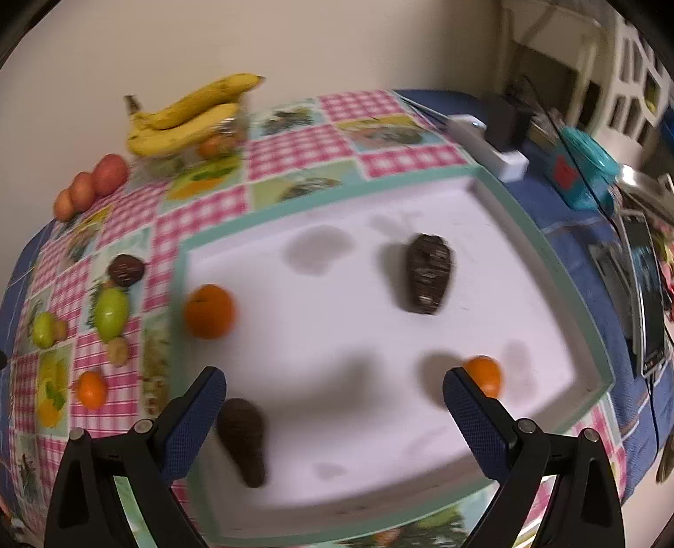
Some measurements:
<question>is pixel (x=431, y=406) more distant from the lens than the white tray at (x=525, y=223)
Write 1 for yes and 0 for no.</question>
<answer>0</answer>
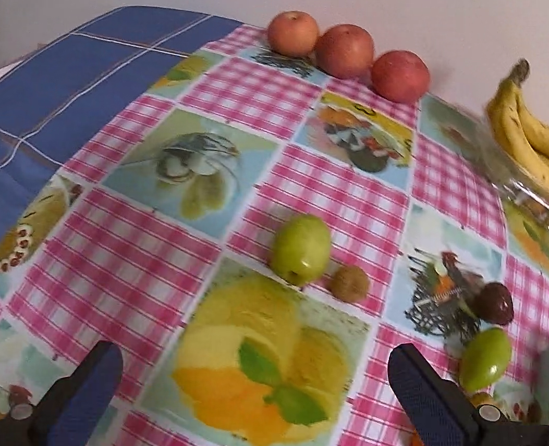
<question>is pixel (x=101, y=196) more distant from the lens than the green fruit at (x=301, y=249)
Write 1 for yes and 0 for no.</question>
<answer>1</answer>
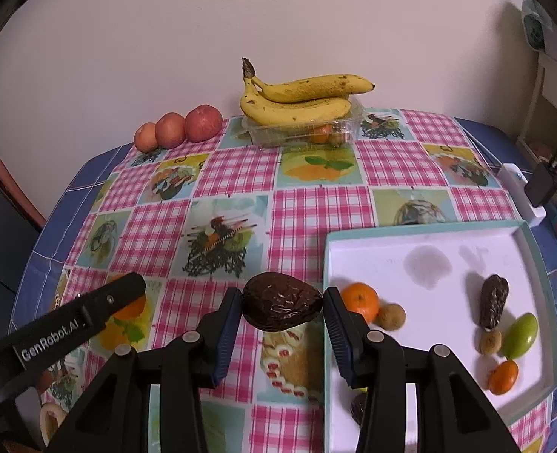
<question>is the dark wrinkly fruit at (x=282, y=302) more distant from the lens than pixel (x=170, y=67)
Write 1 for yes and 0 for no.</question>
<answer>0</answer>
